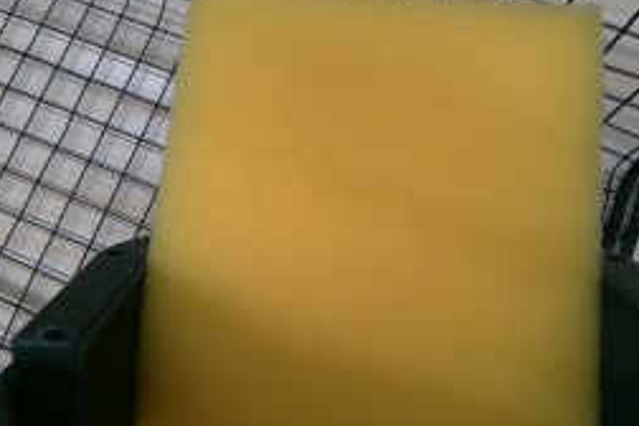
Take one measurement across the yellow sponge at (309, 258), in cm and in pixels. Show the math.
Physical size ≈ 6.7 cm
Opposite edges: (151, 257), (600, 262)
Apparent size = √((600 - 151)² + (262 - 257)²) = 449 px
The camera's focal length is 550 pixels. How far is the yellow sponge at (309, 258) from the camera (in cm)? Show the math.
Distance = focal length × physical size / apparent size = 550 × 6.7 / 449 = 8.2 cm
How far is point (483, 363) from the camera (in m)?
0.08
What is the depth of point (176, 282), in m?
0.08
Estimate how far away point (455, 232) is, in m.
0.08
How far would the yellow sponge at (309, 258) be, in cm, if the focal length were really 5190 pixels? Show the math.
Distance = focal length × physical size / apparent size = 5190 × 6.7 / 449 = 77.4 cm
